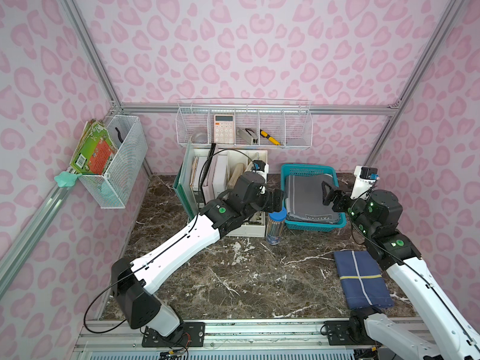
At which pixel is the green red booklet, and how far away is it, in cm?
(96, 146), 74.6 cm
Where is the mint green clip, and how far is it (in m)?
(63, 180), 0.633 m
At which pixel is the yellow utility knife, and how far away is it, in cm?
(270, 138), 99.8 cm
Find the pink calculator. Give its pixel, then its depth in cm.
(223, 124), 96.4 cm
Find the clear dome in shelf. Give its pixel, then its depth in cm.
(201, 138), 99.9 cm
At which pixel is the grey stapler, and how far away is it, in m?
(247, 133), 1.011 m
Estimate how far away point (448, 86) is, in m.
0.763
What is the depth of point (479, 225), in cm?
67.4
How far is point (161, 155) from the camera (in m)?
1.190
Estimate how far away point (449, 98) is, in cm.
75.9
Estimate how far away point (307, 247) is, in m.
0.950
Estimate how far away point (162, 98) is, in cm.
95.5
